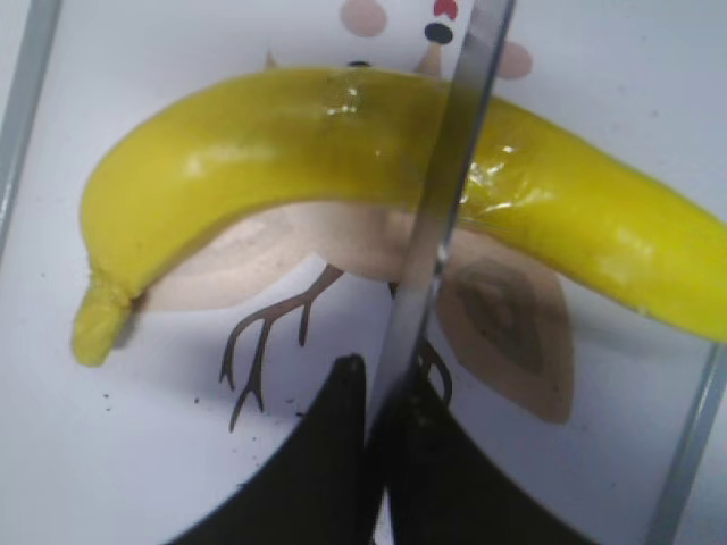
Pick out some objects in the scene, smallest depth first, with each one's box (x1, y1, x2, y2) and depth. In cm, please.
1. yellow banana: [73, 68, 727, 366]; 13.0 cm
2. white cutting board: [0, 0, 727, 545]; 17.0 cm

